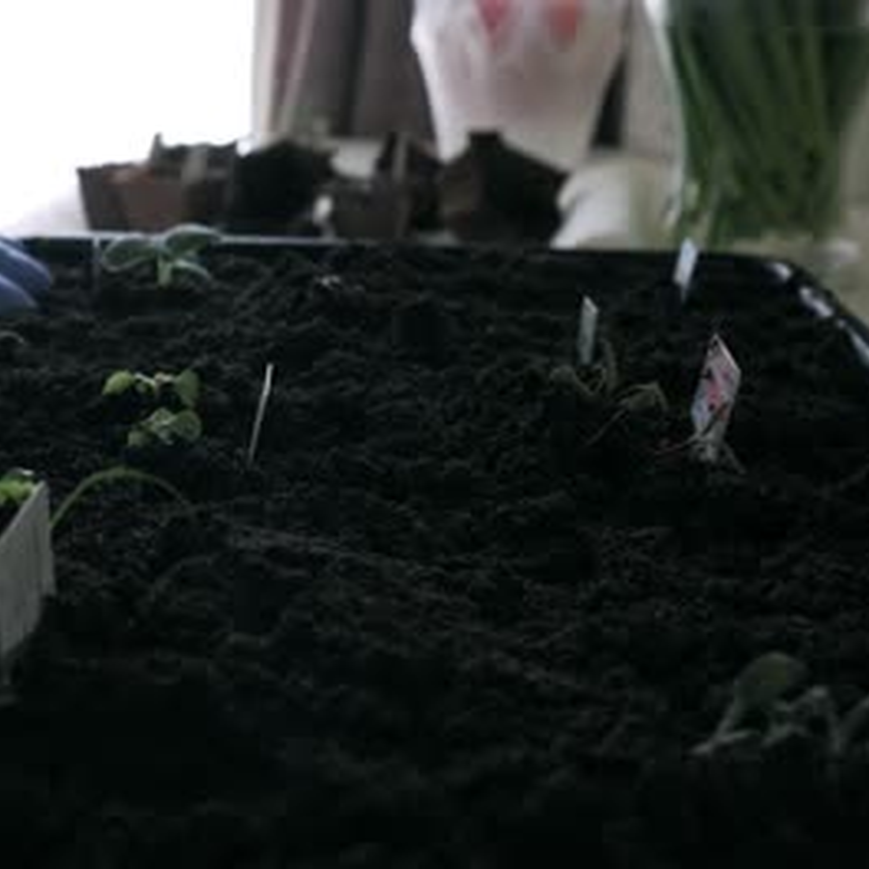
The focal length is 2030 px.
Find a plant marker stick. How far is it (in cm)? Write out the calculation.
Pixel: (21, 577)
Opposite edges: (4, 676), (37, 485)
Apparent size = sqrt((37 - 4)^2 + (676 - 485)^2) = 194 px
Physical size ≈ 4.6 cm
Distance from the camera = focal length * physical size / apparent size = 2030 * 4.6 / 194 = 48.1 cm
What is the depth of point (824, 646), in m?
0.50
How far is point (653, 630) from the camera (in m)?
0.50
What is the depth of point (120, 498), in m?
0.58
